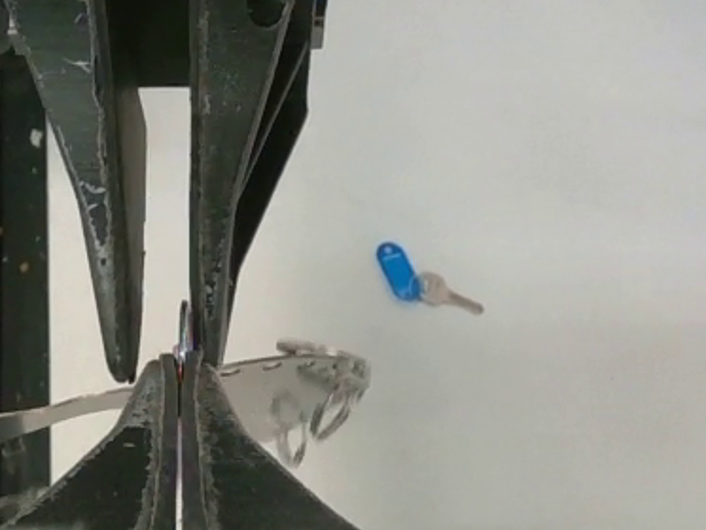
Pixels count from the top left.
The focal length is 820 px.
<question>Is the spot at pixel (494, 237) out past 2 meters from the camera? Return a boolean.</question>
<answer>false</answer>
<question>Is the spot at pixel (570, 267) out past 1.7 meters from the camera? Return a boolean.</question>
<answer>false</answer>
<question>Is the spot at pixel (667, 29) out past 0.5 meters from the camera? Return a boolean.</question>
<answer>true</answer>
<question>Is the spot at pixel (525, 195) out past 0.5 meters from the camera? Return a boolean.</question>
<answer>true</answer>
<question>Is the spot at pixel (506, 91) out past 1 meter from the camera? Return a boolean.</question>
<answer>false</answer>
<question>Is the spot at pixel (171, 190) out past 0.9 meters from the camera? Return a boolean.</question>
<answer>false</answer>
